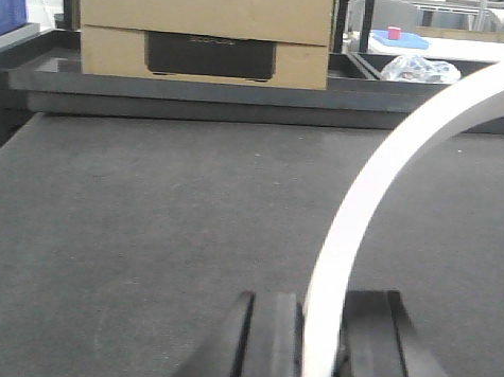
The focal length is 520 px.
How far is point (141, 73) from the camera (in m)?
0.985
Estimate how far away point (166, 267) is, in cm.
57.4
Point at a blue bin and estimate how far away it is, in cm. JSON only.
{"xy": [5, 14], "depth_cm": 157.0}
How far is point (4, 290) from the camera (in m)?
0.516
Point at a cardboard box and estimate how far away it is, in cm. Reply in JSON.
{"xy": [160, 19], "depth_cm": 95.7}
